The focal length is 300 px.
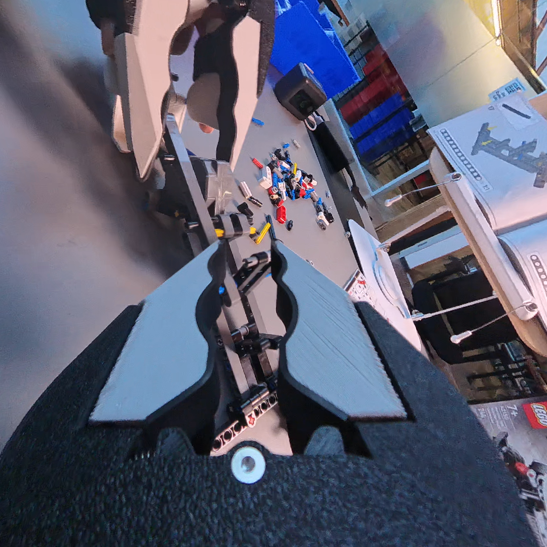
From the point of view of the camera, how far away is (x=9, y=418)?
0.106m

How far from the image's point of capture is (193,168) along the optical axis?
0.597 ft

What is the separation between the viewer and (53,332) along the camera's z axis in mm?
129

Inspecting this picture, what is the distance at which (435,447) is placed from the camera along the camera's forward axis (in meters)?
0.061

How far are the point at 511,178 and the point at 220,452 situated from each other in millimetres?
479

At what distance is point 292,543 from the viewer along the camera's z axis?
43 millimetres

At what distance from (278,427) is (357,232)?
0.401 meters

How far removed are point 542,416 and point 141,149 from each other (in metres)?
0.525

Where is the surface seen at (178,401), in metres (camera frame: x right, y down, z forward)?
(-0.021, 0.028, 0.064)

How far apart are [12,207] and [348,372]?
0.168 m

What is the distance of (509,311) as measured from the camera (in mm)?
405

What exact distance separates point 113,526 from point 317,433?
0.038 m

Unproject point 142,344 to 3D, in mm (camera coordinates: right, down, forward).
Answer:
(-36, 19, 78)

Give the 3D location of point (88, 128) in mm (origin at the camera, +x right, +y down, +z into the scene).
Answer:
(-124, -96, 189)

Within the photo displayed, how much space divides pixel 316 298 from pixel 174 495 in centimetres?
6.6

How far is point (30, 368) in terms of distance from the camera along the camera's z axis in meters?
0.117

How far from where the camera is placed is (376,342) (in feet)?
0.276

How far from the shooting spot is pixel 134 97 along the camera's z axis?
0.465 feet
